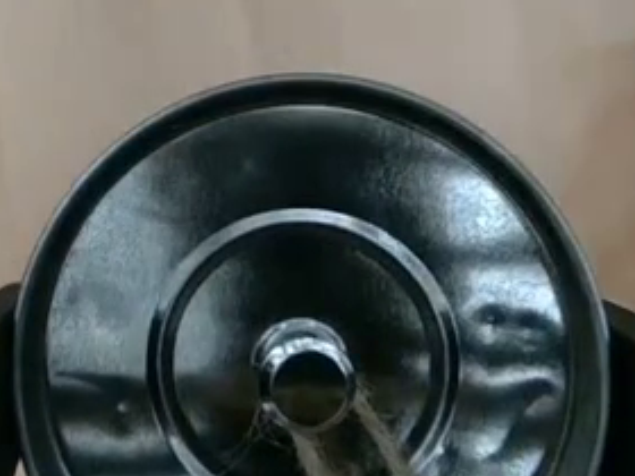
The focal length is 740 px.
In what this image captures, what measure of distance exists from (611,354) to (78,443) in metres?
0.07

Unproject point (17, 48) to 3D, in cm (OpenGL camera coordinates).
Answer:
(-10.8, 6.8, -24.9)

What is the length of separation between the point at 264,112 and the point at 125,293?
0.03m

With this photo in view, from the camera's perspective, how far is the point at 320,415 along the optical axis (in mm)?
89

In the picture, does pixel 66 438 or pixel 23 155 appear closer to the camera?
pixel 66 438

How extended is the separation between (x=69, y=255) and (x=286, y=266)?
0.03 metres

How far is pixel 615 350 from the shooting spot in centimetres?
9.5

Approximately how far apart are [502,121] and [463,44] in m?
0.03

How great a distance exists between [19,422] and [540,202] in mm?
71

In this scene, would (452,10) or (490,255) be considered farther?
(452,10)

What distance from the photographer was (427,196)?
0.310 ft

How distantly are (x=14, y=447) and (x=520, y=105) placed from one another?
0.711ft

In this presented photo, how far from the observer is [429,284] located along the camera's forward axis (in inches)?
3.71

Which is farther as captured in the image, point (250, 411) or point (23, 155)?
point (23, 155)

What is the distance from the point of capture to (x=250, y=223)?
93mm

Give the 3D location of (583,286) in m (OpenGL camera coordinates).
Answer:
(0.032, -0.006, -0.095)

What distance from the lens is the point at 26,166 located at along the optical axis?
25.2cm

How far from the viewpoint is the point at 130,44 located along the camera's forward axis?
25.1 cm

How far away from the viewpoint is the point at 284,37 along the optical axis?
255mm

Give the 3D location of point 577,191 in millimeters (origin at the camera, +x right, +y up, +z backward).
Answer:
(89, 17, -267)

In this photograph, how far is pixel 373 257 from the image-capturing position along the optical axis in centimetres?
9.4
